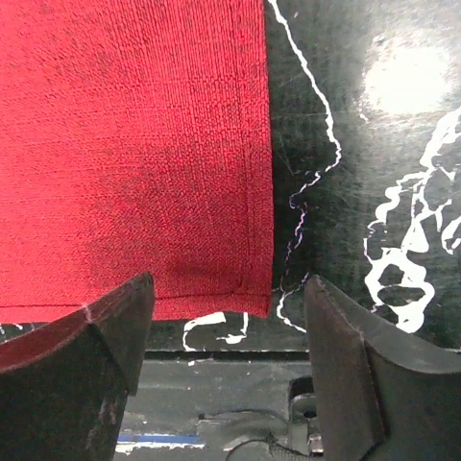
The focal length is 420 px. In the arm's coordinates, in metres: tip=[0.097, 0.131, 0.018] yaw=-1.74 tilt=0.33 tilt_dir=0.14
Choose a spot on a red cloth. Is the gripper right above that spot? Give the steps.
Red cloth: pixel (56, 156)
Where the gripper would land: (229, 267)
Error right in the image ~ -0.057 m
Error up in the image ~ 0.043 m
Image right, in the arm's axes = (cos(yaw), sin(yaw)) = (cos(-1.74), sin(-1.74)) = (-0.168, -0.986)
Image up, in the arm's axes = (-sin(yaw), cos(yaw)) = (0.986, -0.168)
Move = error right * image right + error up * image up = -0.057 * (-0.168, -0.986) + 0.043 * (0.986, -0.168) = (0.052, 0.049) m
New position = tip + move = (0.097, 0.131) + (0.052, 0.049) = (0.149, 0.180) m
Distance to move = sqrt(0.052**2 + 0.049**2) = 0.071 m
Lined up (within 0.02 m)? 0.071 >= 0.02, so no
